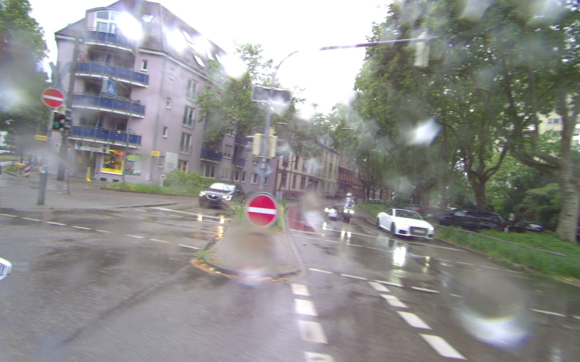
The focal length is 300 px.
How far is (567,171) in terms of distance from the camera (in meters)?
13.5

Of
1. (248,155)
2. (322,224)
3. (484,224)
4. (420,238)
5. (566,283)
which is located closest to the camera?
(322,224)

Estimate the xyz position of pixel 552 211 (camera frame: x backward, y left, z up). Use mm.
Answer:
(-31595, -27680, -2325)

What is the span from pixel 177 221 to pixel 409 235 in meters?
10.0

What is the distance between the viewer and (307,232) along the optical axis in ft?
18.4

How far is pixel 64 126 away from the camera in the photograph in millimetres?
9939

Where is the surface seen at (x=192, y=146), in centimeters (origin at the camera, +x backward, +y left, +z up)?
(-3198, 1063, 439)

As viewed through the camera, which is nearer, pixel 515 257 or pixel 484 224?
pixel 515 257

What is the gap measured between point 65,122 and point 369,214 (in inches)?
1069

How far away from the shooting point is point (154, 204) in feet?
43.2

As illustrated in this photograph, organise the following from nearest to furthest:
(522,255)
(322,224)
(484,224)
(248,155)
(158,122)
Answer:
1. (322,224)
2. (522,255)
3. (484,224)
4. (158,122)
5. (248,155)

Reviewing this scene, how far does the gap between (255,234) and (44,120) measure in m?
7.73

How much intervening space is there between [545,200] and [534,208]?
1019 cm

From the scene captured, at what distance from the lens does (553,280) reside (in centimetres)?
893

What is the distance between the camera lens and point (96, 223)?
7.98 meters

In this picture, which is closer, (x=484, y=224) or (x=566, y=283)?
(x=566, y=283)

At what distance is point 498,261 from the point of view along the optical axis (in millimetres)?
11020

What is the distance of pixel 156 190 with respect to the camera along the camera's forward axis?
67.3ft

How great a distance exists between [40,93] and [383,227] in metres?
15.3

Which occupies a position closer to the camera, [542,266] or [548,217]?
[542,266]

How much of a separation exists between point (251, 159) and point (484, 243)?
33.5 m

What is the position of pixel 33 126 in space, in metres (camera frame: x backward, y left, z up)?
(-9.45, 8.17, 1.90)

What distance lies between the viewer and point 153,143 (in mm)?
27788
